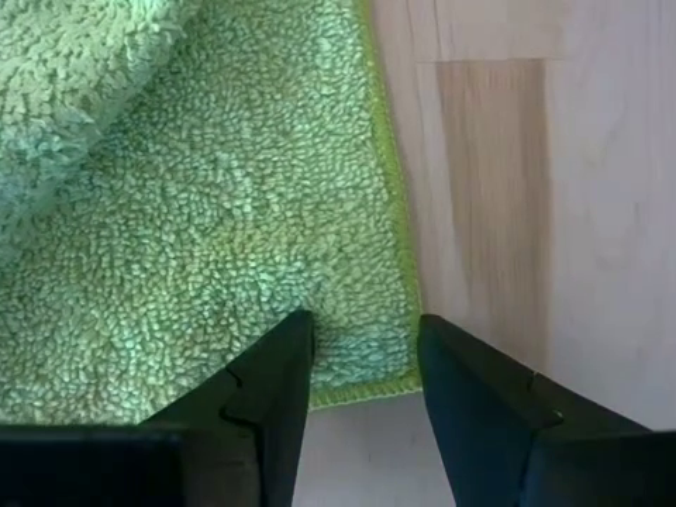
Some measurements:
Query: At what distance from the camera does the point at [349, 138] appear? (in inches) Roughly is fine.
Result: The camera is 4 inches from the point at [349, 138].
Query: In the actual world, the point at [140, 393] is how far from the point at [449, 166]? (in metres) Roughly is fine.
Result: My estimate is 0.09 metres.
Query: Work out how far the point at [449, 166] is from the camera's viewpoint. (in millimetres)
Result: I'd say 105 millimetres.
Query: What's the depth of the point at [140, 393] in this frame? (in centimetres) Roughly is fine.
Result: 10 centimetres or so.
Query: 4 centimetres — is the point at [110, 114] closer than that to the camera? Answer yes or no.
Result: No
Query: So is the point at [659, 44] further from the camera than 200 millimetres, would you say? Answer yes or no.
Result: No
